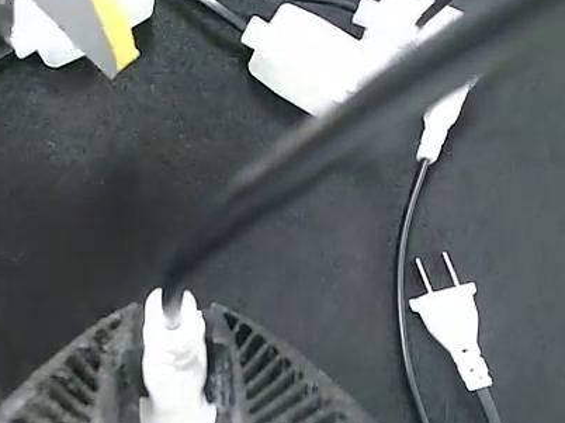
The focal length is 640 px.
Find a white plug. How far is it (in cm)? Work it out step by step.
Location: (174, 394)
Edges: (142, 363), (207, 363)
Apparent size = 207 - 142 = 65 px
Physical size: about 1.3 cm
Depth = focal length * physical size / apparent size = 640 * 1.3 / 65 = 12.8 cm
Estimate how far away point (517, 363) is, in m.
0.252
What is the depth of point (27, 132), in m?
0.234
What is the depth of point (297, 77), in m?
0.250
